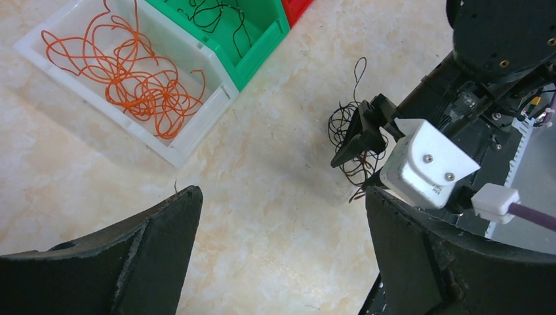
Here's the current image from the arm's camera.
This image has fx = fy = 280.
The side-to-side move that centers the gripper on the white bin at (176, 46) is 0.121 m left.
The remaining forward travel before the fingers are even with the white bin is 0.222 m.
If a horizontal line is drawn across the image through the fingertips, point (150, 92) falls above it.
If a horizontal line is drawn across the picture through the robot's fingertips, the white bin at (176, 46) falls above it.
